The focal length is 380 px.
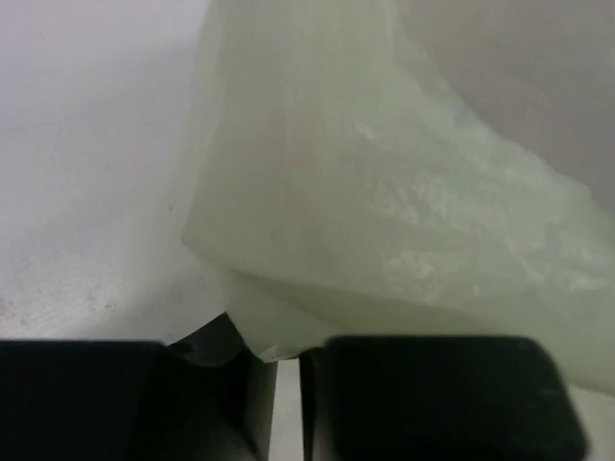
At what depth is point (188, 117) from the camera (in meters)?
0.267

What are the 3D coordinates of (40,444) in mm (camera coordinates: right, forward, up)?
(-20, 28, -16)

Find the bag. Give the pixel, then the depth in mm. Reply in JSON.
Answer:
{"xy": [384, 192], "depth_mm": 269}

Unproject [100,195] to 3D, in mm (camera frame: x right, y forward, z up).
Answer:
(-123, 226, 25)

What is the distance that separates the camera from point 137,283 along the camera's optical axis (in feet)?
0.731

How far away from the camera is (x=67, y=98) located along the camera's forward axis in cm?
23.3

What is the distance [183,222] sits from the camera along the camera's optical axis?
245 mm

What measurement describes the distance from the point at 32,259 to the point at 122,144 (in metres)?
0.087

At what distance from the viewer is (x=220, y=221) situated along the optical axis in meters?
0.250

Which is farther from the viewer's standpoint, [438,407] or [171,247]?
[171,247]

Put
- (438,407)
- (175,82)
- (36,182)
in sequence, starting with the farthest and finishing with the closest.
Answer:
1. (175,82)
2. (36,182)
3. (438,407)

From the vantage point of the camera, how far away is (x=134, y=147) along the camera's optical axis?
0.798 feet

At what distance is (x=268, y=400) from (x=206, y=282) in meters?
0.163

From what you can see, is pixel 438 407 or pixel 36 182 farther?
pixel 36 182

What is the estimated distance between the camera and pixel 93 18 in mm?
254

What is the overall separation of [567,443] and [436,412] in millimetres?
10

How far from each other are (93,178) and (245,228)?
9.7 cm

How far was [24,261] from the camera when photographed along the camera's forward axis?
0.200 metres
